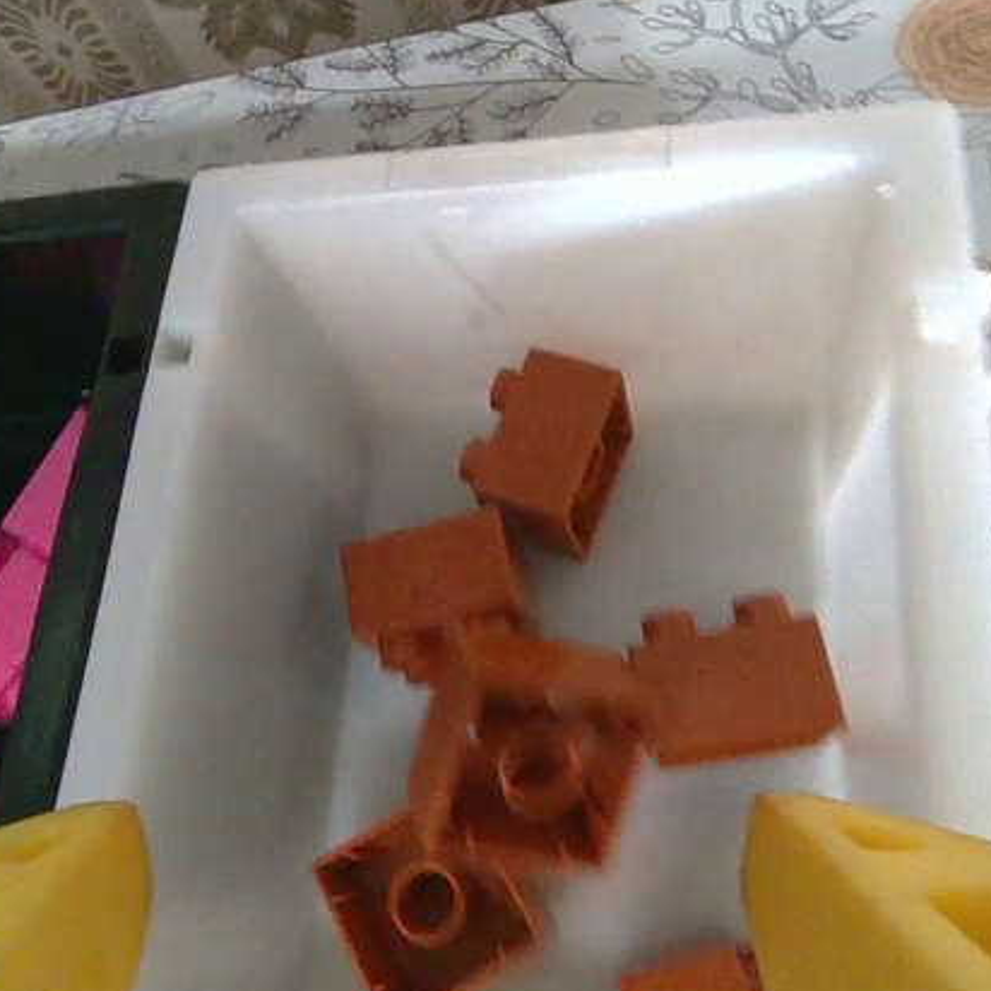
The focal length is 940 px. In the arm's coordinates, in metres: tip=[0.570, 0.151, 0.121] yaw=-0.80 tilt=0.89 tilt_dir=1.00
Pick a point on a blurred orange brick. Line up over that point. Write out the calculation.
Blurred orange brick: pixel (537, 754)
Where the gripper would land: (548, 864)
Offset right in the image ≈ 0.000 m
Offset up in the image ≈ 0.017 m
Image right, in the arm's axes = (cos(yaw), sin(yaw)) = (cos(-0.80), sin(-0.80)) = (0.697, -0.717)
Image up, in the arm's axes = (-sin(yaw), cos(yaw)) = (0.717, 0.697)
Move = offset right × image right + offset up × image up = 0.000 × (0.697, -0.717) + 0.017 × (0.717, 0.697) = (0.012, 0.012) m
Target = tip + move = (0.570, 0.151) + (0.012, 0.012) = (0.582, 0.163) m
Distance to move = √(0.012² + 0.012²) = 0.017 m
Lined up before the move (within 0.02 m)? 0.017 < 0.02, so yes
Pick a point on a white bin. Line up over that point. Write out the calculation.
White bin: pixel (573, 179)
Where the gripper would land: (548, 864)
Offset right in the image ≈ 0.018 m
Offset up in the image ≈ 0.096 m
Image right, in the arm's axes = (cos(yaw), sin(yaw)) = (cos(-0.80), sin(-0.80)) = (0.697, -0.717)
Image up, in the arm's axes = (-sin(yaw), cos(yaw)) = (0.717, 0.697)
Move = offset right × image right + offset up × image up = 0.018 × (0.697, -0.717) + 0.096 × (0.717, 0.697) = (0.081, 0.054) m
Target = tip + move = (0.570, 0.151) + (0.081, 0.054) = (0.651, 0.205) m
Distance to move = √(0.081² + 0.054²) = 0.097 m
Lined up before the move (within 0.02 m)? 0.097 ≥ 0.02, so no
